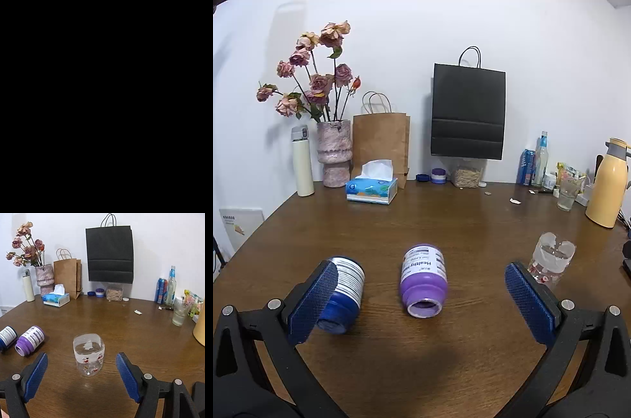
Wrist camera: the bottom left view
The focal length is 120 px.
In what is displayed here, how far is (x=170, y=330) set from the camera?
17.42 inches

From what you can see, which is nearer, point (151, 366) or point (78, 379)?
point (78, 379)

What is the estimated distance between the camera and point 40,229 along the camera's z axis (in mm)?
596

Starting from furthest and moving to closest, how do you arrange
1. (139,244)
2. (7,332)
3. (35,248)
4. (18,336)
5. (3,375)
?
(139,244) > (35,248) > (18,336) > (7,332) > (3,375)

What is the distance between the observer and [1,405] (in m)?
0.123

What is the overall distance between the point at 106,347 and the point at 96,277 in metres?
0.421

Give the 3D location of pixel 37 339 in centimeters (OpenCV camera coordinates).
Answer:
(-19.5, 7.4, 30.5)

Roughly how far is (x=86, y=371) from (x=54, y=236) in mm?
844

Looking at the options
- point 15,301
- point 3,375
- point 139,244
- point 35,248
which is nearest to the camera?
point 3,375

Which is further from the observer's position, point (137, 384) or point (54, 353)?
point (54, 353)

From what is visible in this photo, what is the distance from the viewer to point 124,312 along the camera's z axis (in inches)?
22.42

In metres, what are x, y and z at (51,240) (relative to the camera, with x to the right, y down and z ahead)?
(-0.339, -0.553, 0.642)

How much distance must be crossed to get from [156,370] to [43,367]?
296mm

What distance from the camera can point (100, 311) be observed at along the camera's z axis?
0.573 meters

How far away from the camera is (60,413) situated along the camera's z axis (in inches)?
6.32

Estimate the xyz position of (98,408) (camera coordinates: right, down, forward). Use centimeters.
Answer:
(0.0, 19.1, 18.3)

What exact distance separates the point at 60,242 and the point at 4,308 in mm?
1064

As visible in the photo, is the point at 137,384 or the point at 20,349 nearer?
the point at 137,384

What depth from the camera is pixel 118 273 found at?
58.7 centimetres

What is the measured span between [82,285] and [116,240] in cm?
39.9

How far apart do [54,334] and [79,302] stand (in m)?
0.305

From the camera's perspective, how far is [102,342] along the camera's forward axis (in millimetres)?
243

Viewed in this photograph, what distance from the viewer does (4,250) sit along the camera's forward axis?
68.7 cm
